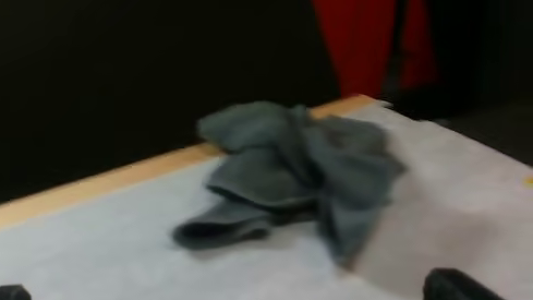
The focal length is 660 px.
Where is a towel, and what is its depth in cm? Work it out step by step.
Pixel: (294, 167)
Endpoints: (213, 173), (388, 194)
Span in the image = √((388 − 213)² + (194 − 173)²) = 176 px
Actual span ≈ 20.5 cm
Depth = focal length × actual span ÷ span in the image = 660 × 20.5 ÷ 176 = 76.9 cm
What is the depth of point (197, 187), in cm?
83.3
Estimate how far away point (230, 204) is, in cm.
75.4
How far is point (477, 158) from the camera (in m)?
0.848
